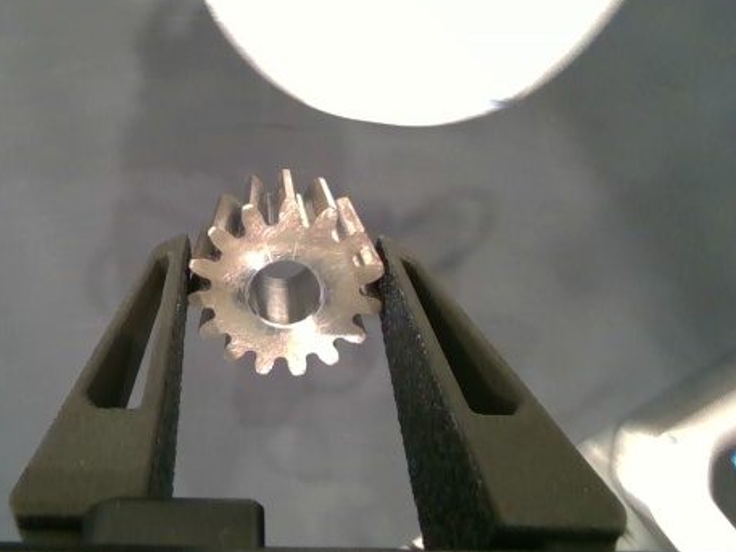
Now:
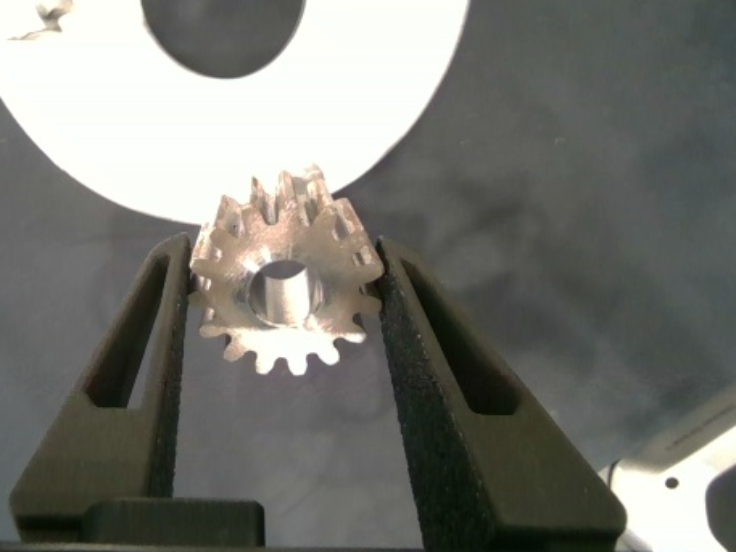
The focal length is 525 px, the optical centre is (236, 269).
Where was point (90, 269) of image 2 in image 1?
[234, 155]
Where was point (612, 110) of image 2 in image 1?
[712, 68]
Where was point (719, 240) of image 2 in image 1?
out of view
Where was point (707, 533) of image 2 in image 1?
[703, 492]
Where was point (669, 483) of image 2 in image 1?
[677, 442]
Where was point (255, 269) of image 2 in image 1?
moved
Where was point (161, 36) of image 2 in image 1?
out of view
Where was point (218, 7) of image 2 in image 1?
out of view
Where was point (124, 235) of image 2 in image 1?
[273, 126]
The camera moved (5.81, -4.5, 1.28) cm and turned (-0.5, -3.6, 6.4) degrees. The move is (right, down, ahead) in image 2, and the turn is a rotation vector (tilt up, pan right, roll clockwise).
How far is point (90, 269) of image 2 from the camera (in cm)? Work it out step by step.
Same point in image 1: (234, 155)
Lens distortion: small
Without the rotation = (234, 155) rotated by (0.5, 3.6, -6.4) degrees = (254, 149)
Parallax in x = 254 − 90 = 164 px
Pixels from centre = 254 − 236 = 18 px
Depth = (focal length × move right − pixels from centre × move ahead) / parallax = (525 × 5.81 − 18 × 1.28) / 164 = (3050.25 − 23.04) / 164 = 3027.21 / 164 = 18.5 cm
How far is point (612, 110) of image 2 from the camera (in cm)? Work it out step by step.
Same point in image 1: (712, 68)
Lens distortion: small
Without the rotation = (712, 68) rotated by (0.5, 3.6, -6.4) degrees = (750, -7)
Parallax in x = 750 − 612 = 138 px
Pixels from centre = 750 − 236 = 514 px
Depth = (focal length × move right − pixels from centre × move ahead) / parallax = (525 × 5.81 − 514 × 1.28) / 138 = (3050.25 − 657.92) / 138 = 2392.33 / 138 = 17.3 cm
